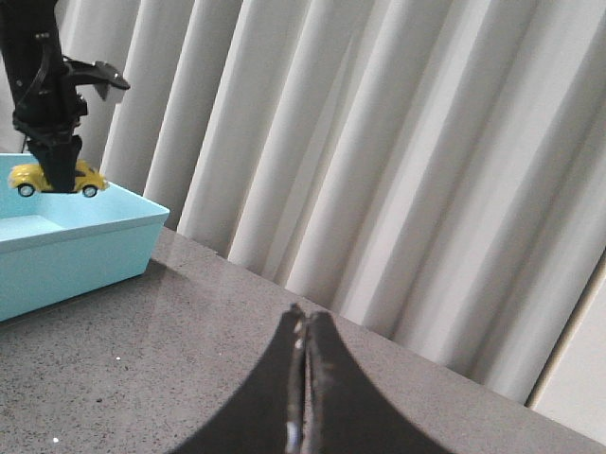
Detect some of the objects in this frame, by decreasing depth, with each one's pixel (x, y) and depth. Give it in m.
1. white curtain: [428, 175]; 0.704 m
2. light blue box: [55, 248]; 0.494 m

